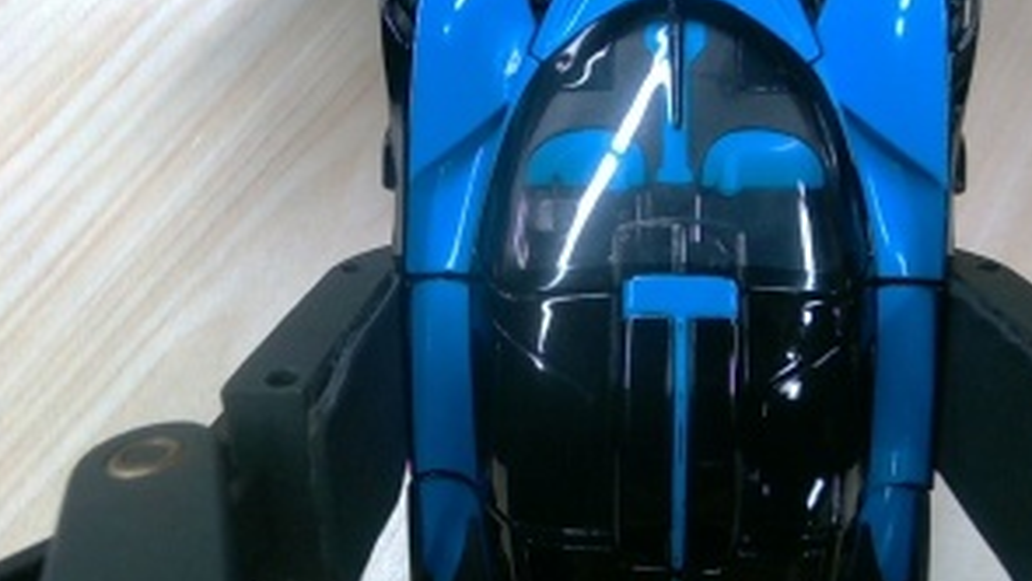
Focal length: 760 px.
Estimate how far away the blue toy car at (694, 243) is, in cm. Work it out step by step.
Physical size: about 5.7 cm
Opposite edges: (397, 243), (949, 243)
Apparent size = 949 - 397 = 552 px
Distance = focal length * physical size / apparent size = 760 * 5.7 / 552 = 7.8 cm
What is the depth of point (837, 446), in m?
0.07
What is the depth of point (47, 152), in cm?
15.6
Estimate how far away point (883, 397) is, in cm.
7.8
